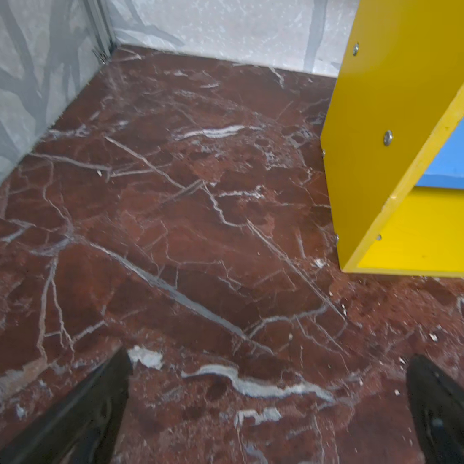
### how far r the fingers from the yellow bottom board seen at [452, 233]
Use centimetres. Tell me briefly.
31.9 centimetres in a straight line.

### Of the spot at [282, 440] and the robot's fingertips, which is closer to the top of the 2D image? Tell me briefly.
The robot's fingertips are closer to the top edge than the spot at [282, 440].

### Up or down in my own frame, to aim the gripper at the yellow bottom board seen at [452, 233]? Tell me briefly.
Move the gripper down.

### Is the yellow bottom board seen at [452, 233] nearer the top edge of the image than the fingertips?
Yes.

